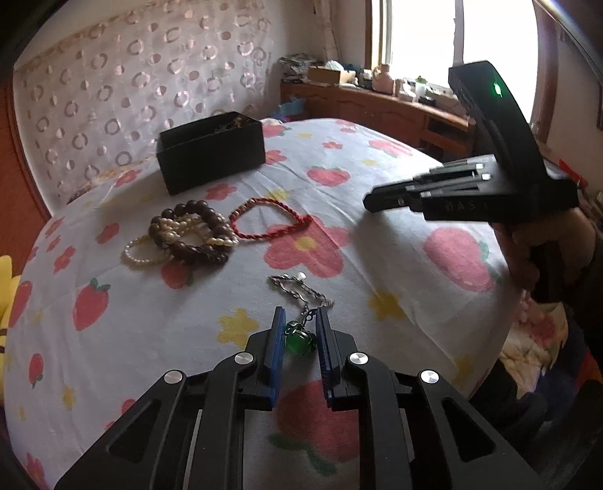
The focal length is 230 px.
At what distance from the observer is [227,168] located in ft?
0.83

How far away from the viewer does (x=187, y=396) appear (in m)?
0.06

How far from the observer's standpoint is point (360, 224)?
19.4cm

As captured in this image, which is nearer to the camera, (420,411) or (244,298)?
(420,411)

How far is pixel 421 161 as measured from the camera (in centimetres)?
30.7

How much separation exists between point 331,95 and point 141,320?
73.40 inches

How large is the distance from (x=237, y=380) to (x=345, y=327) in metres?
0.08

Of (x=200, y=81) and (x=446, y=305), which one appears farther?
(x=200, y=81)

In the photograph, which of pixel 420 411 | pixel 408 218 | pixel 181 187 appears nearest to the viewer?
pixel 420 411

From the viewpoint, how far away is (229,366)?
7.1 centimetres

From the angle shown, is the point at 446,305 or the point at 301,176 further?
the point at 301,176

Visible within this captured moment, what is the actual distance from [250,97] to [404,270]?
87.80 inches

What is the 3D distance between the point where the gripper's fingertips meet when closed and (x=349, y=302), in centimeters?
3.2

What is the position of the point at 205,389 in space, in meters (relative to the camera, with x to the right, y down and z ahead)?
(-0.032, 0.045, 0.063)

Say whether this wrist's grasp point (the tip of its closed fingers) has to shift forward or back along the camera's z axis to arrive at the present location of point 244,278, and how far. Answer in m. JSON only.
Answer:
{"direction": "forward", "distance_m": 0.023}

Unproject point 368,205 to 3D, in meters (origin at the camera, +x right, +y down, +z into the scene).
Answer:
(0.061, -0.046, 0.201)

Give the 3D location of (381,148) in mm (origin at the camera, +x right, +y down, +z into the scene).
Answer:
(132, -177, 335)

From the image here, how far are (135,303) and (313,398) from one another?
137mm

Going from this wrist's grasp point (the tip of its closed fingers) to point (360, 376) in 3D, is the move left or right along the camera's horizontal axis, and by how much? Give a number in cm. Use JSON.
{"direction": "right", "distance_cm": 2.1}

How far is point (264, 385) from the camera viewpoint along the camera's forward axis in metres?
0.07

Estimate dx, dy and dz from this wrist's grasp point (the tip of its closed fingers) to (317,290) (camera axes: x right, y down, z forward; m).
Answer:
(0.011, -0.013, 0.017)

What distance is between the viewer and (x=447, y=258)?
0.544ft

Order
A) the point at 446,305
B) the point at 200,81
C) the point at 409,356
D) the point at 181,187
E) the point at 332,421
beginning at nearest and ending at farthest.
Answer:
the point at 332,421 → the point at 409,356 → the point at 446,305 → the point at 181,187 → the point at 200,81

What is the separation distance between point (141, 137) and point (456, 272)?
218.8 centimetres

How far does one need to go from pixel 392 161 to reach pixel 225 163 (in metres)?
0.23

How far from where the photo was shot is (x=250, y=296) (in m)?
0.14

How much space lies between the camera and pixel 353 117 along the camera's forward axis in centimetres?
140.5
